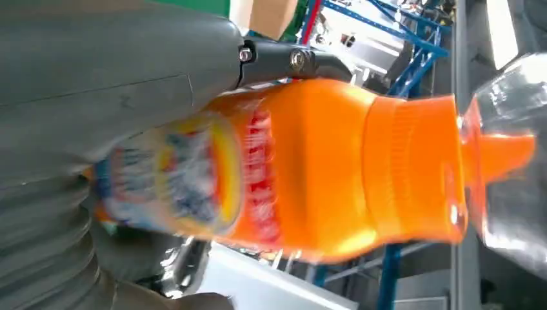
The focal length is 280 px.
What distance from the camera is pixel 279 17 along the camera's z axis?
0.917m

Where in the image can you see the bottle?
[322,161]
